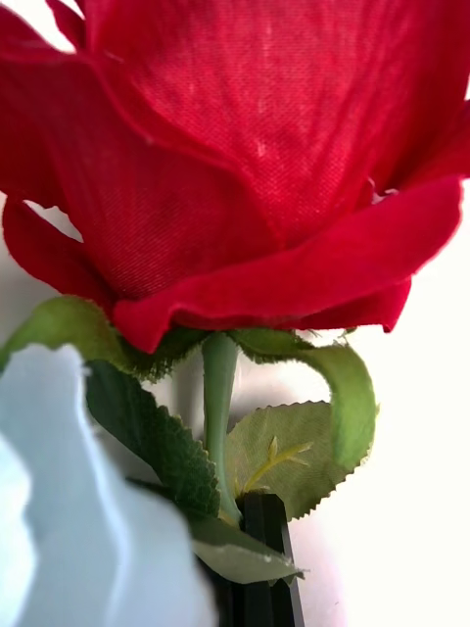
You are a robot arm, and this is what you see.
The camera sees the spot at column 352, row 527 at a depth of 0.108 metres.
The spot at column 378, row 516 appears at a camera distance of 0.108 metres.
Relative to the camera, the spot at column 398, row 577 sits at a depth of 0.107 metres.
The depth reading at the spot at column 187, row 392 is 0.103 metres.
